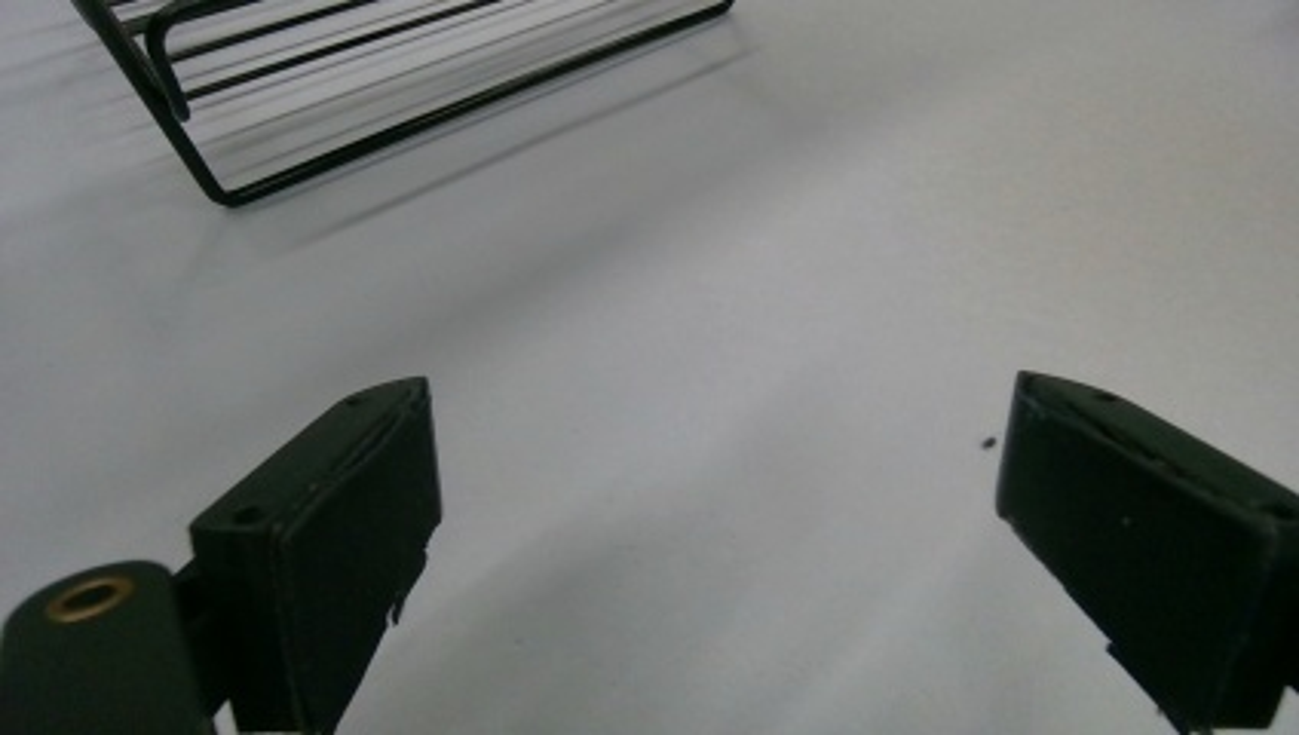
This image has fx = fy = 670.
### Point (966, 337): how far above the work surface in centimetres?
0.0

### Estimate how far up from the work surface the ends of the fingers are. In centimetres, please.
3.7

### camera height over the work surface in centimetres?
13.4

